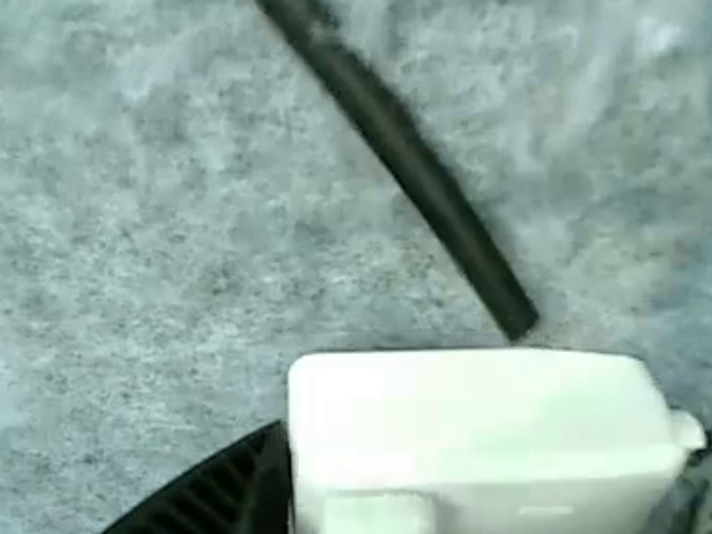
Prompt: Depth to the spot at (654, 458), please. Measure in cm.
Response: The camera is 10.1 cm from the spot at (654, 458).

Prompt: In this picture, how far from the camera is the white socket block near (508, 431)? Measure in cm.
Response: Around 10.3 cm.

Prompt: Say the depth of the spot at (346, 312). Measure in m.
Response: 0.108 m from the camera.

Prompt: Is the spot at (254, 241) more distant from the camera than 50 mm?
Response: Yes

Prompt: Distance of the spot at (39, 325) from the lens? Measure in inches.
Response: It's about 4.6 in away.

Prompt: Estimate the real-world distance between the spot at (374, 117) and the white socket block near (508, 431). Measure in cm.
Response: My estimate is 4.3 cm.

